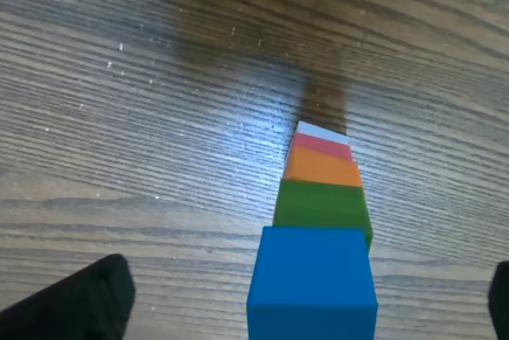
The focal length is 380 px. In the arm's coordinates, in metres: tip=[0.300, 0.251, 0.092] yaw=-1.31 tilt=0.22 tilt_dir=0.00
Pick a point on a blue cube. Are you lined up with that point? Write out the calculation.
Blue cube: at (311, 286)
Going straight down, the gripper lands at: (312, 274)
Offset right in the image ≈ 0.000 m
Offset up in the image ≈ 0.003 m
Image right, in the arm's axes = (cos(yaw), sin(yaw)) = (cos(-1.31), sin(-1.31)) = (0.258, -0.966)
Image up, in the arm's axes = (-sin(yaw), cos(yaw)) = (0.966, 0.258)
Move = offset right × image right + offset up × image up = 0.000 × (0.258, -0.966) + 0.003 × (0.966, 0.258) = (0.003, 0.001) m
Goal = tip + move = (0.300, 0.251) + (0.003, 0.001) = (0.303, 0.252) m
Length of the move = √(0.003² + 0.001²) = 0.003 m
Lined up (within 0.02 m)? 0.003 < 0.02, so yes
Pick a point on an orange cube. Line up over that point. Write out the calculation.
Orange cube: at (320, 166)
Going straight down, the gripper lands at: (312, 274)
Offset right in the image ≈ 0.002 m
Offset up in the image ≈ 0.013 m
Image right, in the arm's axes = (cos(yaw), sin(yaw)) = (cos(-1.31), sin(-1.31)) = (0.258, -0.966)
Image up, in the arm's axes = (-sin(yaw), cos(yaw)) = (0.966, 0.258)
Move = offset right × image right + offset up × image up = 0.002 × (0.258, -0.966) + 0.013 × (0.966, 0.258) = (0.013, 0.001) m
Goal = tip + move = (0.300, 0.251) + (0.013, 0.001) = (0.313, 0.252) m
Length of the move = √(0.013² + 0.001²) = 0.013 m
Already lined up (within 0.02 m)? 0.013 < 0.02, so yes
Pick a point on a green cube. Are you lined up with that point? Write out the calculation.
Green cube: at (320, 201)
Going straight down, the gripper lands at: (312, 274)
Offset right in the image ≈ 0.003 m
Offset up in the image ≈ 0.010 m
Image right, in the arm's axes = (cos(yaw), sin(yaw)) = (cos(-1.31), sin(-1.31)) = (0.258, -0.966)
Image up, in the arm's axes = (-sin(yaw), cos(yaw)) = (0.966, 0.258)
Move = offset right × image right + offset up × image up = 0.003 × (0.258, -0.966) + 0.010 × (0.966, 0.258) = (0.010, 0.000) m
Goal = tip + move = (0.300, 0.251) + (0.010, 0.000) = (0.310, 0.251) m
Length of the move = √(0.010² + 0.000²) = 0.010 m
Lined up (within 0.02 m)? 0.010 < 0.02, so yes
